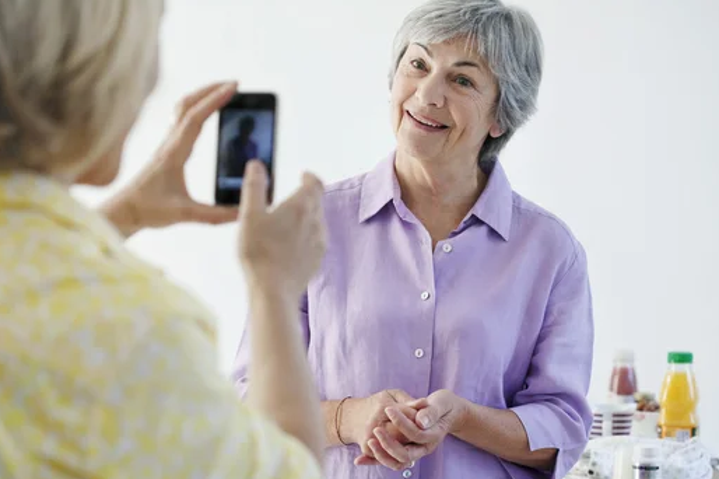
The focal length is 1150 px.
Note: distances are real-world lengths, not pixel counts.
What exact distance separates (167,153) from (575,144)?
114 inches

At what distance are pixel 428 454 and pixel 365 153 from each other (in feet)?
7.57

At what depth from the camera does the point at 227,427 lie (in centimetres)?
79

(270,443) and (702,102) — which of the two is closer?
(270,443)

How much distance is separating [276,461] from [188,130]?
50cm

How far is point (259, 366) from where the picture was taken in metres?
0.94

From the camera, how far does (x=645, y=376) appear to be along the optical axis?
12.8ft

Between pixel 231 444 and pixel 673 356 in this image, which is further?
pixel 673 356

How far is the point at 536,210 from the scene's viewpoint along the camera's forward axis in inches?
76.5

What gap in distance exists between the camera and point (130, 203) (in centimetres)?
121

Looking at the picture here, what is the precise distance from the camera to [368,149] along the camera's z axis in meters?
3.99

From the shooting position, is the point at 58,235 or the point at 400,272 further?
the point at 400,272

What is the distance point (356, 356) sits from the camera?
5.91 ft

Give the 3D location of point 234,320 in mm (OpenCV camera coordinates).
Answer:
(-437, 281, 4008)

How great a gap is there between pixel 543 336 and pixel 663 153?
7.38 ft

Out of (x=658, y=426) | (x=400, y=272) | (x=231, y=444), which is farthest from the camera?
(x=658, y=426)

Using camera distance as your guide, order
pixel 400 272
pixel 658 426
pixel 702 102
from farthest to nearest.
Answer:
pixel 702 102
pixel 658 426
pixel 400 272

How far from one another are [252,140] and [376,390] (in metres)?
0.73

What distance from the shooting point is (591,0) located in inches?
156

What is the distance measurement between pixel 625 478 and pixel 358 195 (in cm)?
85

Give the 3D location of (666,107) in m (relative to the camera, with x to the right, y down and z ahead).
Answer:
(1.06, -0.46, 3.95)

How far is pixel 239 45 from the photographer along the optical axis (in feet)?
13.1

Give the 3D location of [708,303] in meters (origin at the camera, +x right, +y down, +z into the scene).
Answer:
(1.18, 0.22, 3.88)
